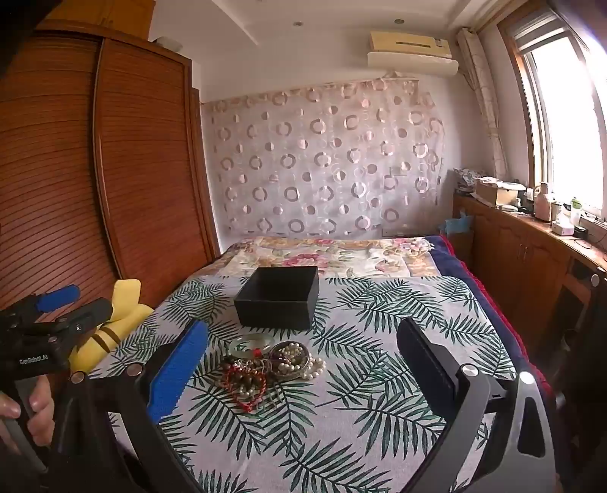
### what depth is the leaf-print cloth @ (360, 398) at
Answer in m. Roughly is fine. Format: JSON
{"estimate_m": 0.24}

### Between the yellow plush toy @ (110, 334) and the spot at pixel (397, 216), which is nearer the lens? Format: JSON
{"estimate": "yellow plush toy @ (110, 334)"}

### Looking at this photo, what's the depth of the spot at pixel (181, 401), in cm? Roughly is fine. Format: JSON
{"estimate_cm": 24}

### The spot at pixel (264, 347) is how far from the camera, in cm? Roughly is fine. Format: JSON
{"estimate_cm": 34}

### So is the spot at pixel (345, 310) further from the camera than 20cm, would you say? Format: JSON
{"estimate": true}

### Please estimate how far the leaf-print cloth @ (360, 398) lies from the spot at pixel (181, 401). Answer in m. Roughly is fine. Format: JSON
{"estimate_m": 0.24}

